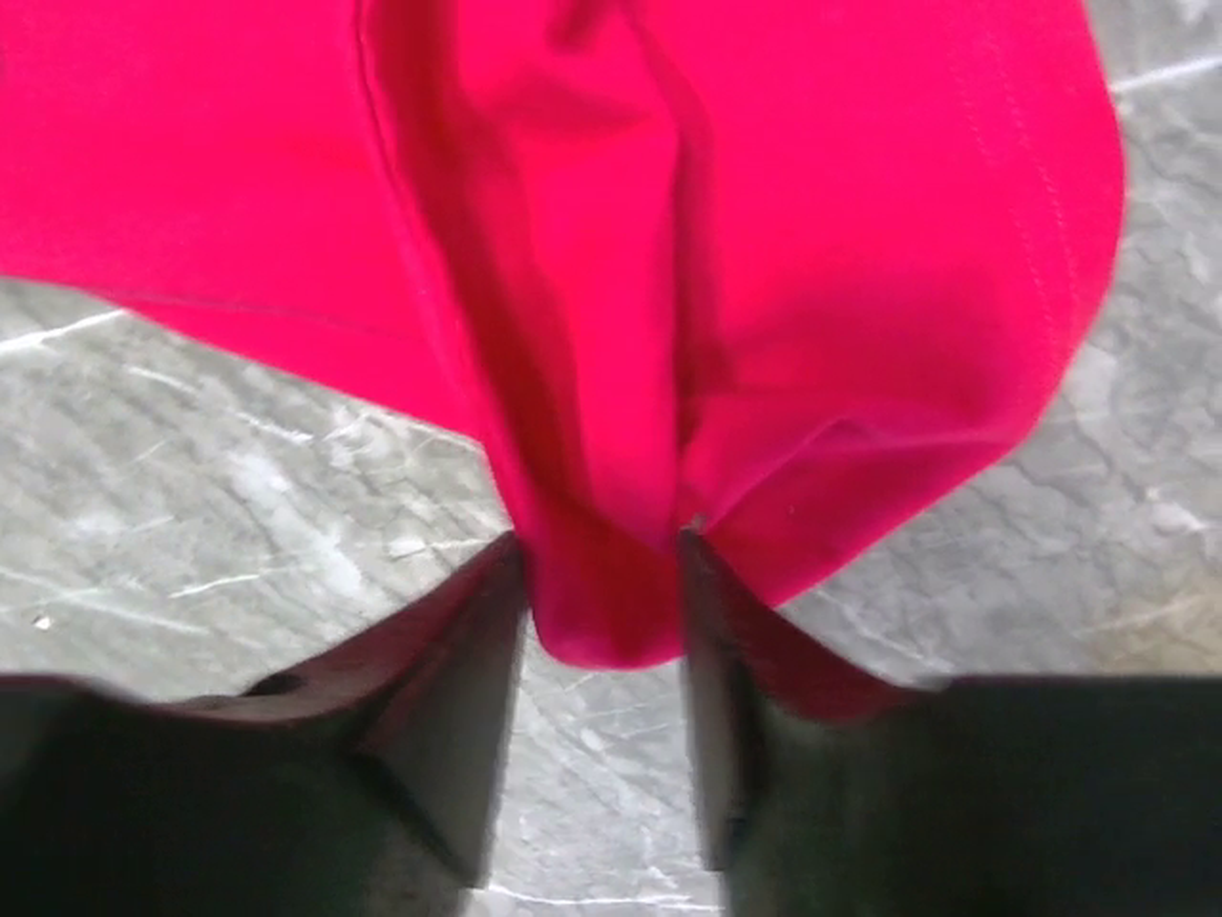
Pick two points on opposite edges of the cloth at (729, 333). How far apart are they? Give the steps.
Physical size ≈ 18.0 cm
Endpoints: (186, 333), (1083, 333)
Size in pixels = 1083 − 186 = 897 px
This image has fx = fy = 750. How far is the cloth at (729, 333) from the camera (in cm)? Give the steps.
Distance = focal length × physical size ÷ size in pixels = 750 × 18.0 ÷ 897 = 15.1 cm
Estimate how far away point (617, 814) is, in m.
0.238
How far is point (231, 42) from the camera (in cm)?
13.2
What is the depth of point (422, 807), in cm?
7.9
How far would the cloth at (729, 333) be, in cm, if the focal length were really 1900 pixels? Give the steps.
Distance = focal length × physical size ÷ size in pixels = 1900 × 18.0 ÷ 897 = 38.1 cm
